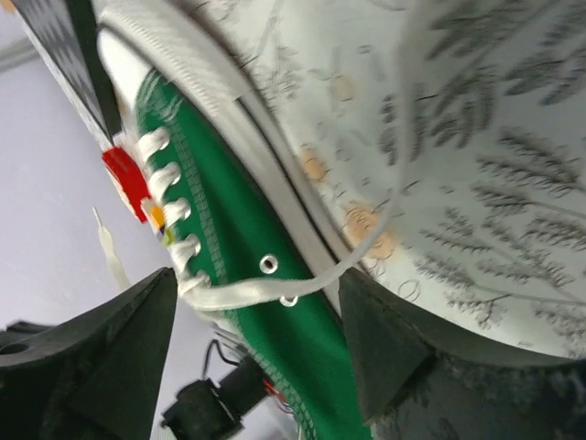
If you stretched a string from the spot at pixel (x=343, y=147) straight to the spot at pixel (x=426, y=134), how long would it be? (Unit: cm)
That's roughly 4.0 cm.
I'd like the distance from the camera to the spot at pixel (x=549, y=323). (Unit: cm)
The depth is 12.6 cm.
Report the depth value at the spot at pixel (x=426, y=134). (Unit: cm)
Around 12.3 cm.
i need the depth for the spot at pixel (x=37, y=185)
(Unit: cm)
Estimated at 78.1 cm.
